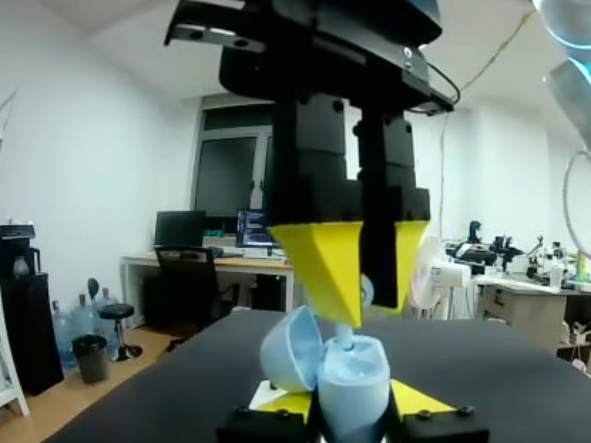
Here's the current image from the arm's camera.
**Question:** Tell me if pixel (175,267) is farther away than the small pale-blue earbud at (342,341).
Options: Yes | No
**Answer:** Yes

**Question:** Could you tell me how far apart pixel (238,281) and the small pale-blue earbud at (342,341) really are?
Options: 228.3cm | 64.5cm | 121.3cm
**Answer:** 228.3cm

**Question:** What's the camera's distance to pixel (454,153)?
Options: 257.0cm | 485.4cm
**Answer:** 257.0cm

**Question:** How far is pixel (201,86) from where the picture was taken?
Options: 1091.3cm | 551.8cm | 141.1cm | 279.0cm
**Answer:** 279.0cm

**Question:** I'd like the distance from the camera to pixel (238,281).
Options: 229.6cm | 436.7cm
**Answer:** 229.6cm

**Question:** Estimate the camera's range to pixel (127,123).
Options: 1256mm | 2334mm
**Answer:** 2334mm

